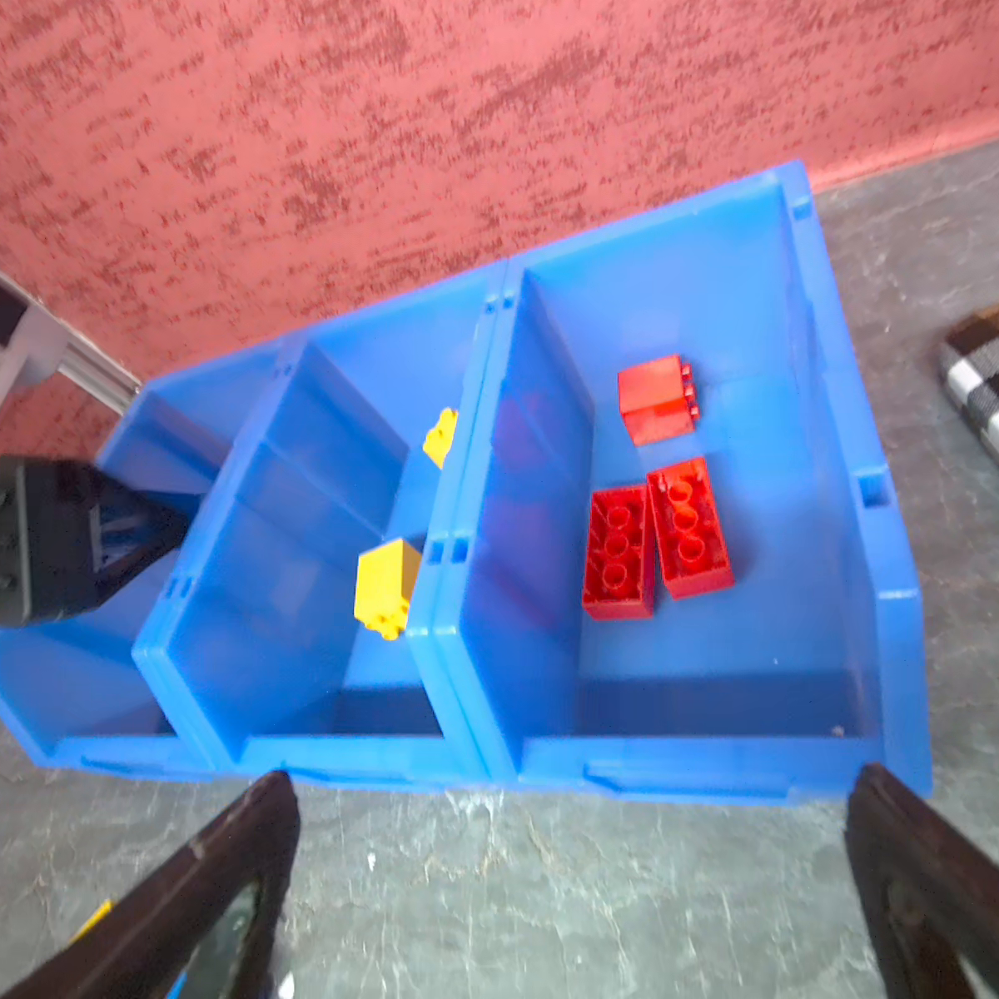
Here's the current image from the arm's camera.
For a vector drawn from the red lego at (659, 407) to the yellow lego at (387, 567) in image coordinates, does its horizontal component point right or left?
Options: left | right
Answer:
left
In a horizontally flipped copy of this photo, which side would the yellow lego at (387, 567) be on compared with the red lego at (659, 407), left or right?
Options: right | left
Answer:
right
